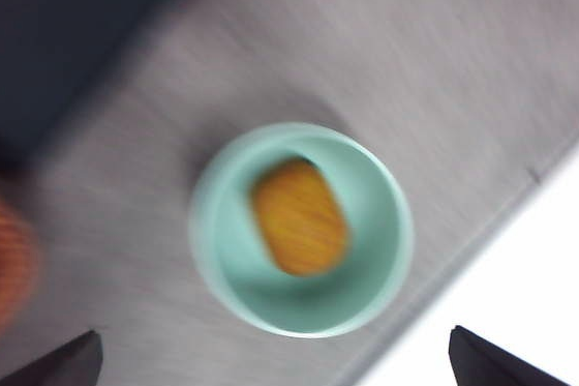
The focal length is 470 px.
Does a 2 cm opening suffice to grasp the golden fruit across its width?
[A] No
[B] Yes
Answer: A
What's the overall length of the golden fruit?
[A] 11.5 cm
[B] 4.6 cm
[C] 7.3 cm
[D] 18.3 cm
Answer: C
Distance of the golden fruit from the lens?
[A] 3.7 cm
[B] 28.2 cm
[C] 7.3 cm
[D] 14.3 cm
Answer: B
